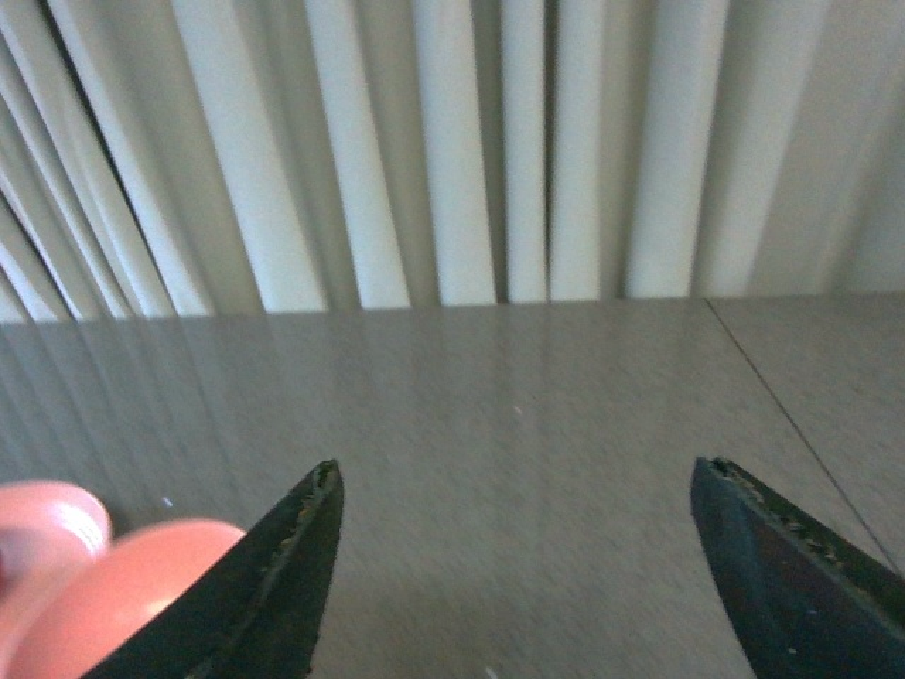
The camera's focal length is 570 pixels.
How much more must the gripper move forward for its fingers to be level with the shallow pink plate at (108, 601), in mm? 147
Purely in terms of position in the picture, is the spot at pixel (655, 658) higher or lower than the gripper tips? lower
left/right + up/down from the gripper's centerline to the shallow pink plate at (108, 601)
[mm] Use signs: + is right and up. -226, -246
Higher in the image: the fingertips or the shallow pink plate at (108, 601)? the fingertips
